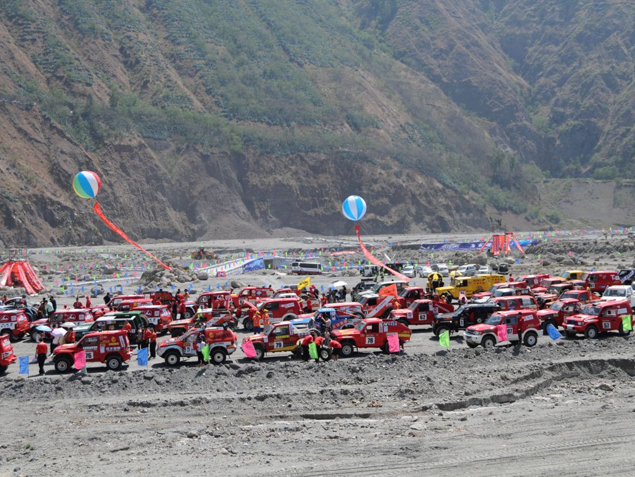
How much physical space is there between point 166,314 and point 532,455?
19099mm

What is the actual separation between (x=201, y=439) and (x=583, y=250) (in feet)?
193

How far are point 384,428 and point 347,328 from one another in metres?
9.11

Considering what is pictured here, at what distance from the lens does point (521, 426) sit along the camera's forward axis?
16023 mm

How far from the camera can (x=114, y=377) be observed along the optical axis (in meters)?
20.4

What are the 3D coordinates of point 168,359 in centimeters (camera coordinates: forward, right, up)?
(2297, -458, -369)

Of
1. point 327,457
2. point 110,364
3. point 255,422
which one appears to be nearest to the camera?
point 327,457

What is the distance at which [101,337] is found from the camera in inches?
895

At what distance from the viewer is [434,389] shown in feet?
62.4

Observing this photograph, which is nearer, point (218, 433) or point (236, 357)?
point (218, 433)

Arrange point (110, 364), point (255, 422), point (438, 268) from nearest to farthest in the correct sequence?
point (255, 422)
point (110, 364)
point (438, 268)

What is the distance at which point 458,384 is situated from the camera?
19408 millimetres

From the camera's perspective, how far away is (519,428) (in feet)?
52.1

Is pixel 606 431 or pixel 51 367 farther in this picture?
pixel 51 367

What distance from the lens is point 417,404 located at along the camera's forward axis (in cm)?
1802

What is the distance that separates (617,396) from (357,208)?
126 ft

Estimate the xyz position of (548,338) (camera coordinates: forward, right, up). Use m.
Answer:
(25.51, 7.90, -3.42)

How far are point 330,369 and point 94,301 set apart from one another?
956 inches

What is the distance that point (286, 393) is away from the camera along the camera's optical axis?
1903 cm

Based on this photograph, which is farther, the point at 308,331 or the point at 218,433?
the point at 308,331

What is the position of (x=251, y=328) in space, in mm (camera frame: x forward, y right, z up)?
(30724, -2702, -3705)

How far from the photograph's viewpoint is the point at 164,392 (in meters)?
19.6

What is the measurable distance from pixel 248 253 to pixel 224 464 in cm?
6567
